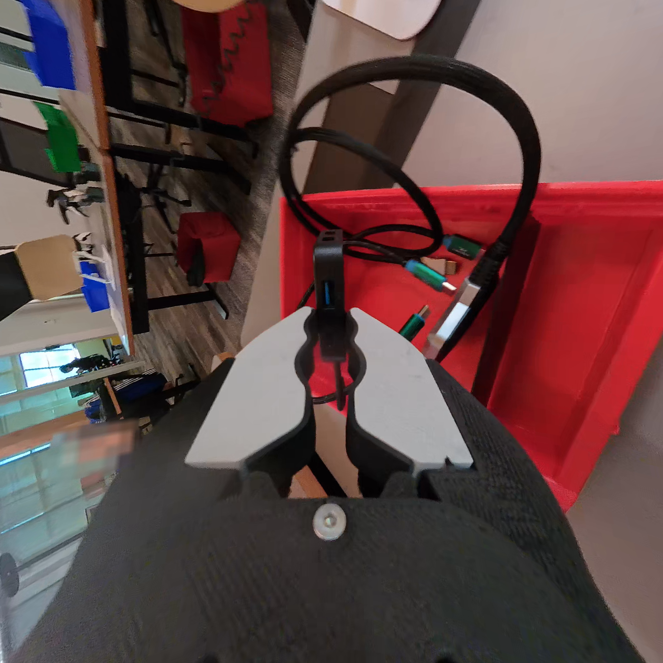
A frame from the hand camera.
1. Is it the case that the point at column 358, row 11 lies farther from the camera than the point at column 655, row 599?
Yes
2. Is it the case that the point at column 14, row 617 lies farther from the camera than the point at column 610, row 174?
Yes
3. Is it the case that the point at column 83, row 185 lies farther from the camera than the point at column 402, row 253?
Yes
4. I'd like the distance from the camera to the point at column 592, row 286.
211 mm
